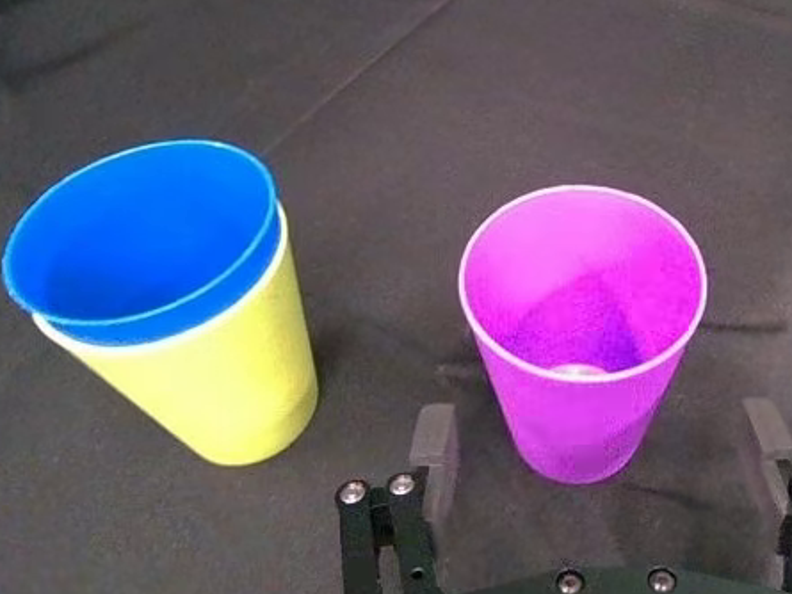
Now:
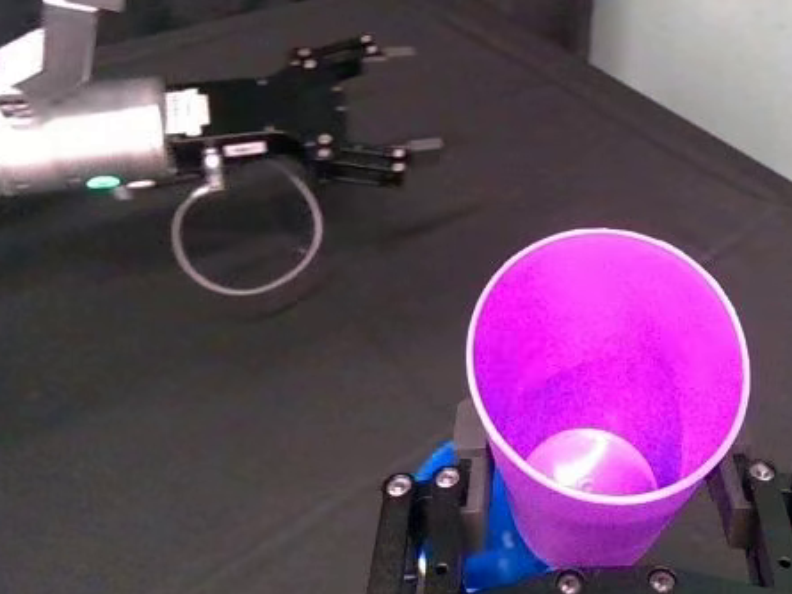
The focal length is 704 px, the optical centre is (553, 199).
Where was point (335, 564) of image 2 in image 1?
[8, 442]
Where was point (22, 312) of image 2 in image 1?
out of view
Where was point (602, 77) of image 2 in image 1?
out of view
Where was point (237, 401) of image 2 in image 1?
out of view
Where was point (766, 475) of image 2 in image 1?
on the gripper
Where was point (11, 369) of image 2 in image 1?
out of view
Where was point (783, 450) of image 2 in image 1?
[560, 151]
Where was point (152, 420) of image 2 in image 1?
out of view
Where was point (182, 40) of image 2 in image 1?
out of view
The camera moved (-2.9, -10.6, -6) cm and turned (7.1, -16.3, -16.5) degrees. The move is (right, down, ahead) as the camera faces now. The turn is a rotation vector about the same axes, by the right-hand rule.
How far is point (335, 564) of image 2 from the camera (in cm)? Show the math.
In image 1: (8, 442)
Lens distortion: small
Without the rotation = (8, 442) rotated by (-7.1, 16.3, 16.5) degrees = (214, 374)
Disparity in y = 374 - 564 = -190 px
Pixels from centre = 374 - 199 = 175 px
Depth = (focal length * move down - pixels from centre * move ahead) / disparity = (704 * (-10.6) - 175 * (-6)) / (-190) = (-7462.4 - (-1050)) / (-190) = -6412.4 / (-190) = 33.7 cm
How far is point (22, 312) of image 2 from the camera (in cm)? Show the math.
In image 1: out of view, so can't triangulate
Depth ~ 44.2 cm
